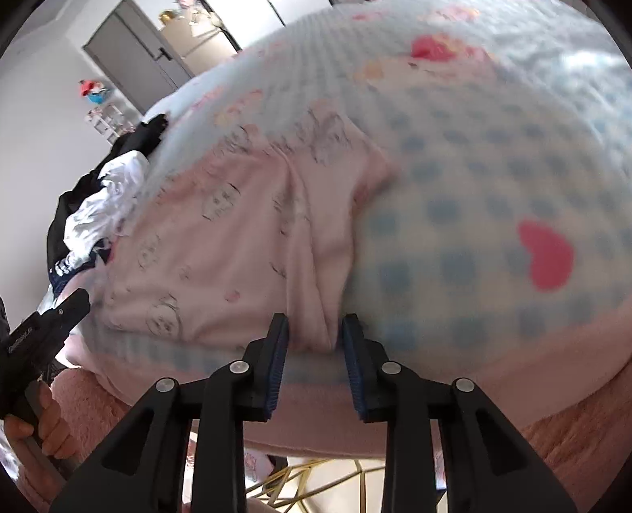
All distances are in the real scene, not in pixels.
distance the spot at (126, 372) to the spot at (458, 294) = 25.8 cm
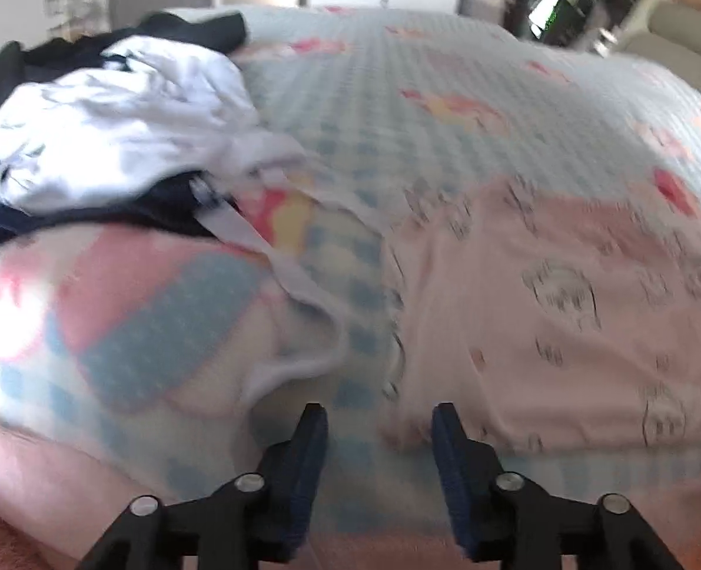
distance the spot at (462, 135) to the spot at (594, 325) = 23.3 cm
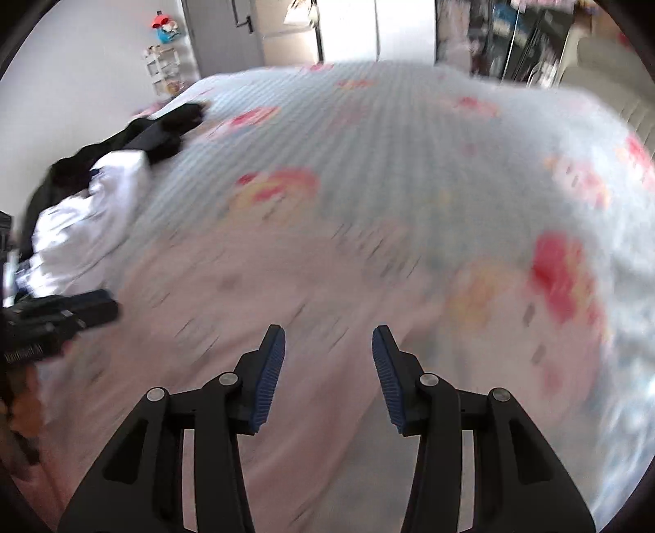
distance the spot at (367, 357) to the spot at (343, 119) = 43.5 cm
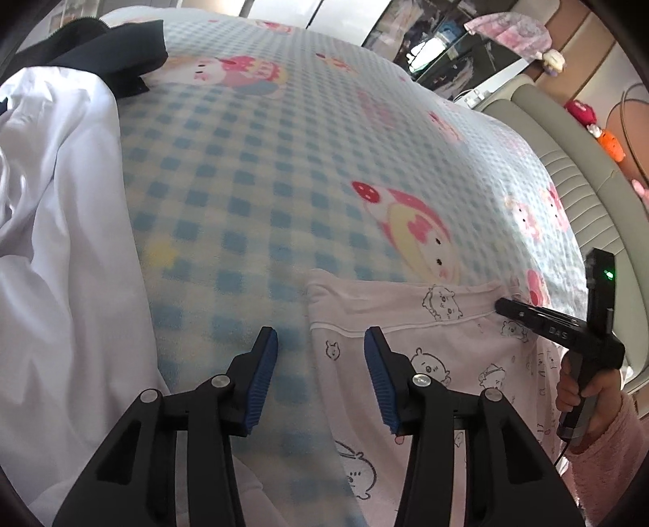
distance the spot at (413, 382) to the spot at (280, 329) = 7.2 cm
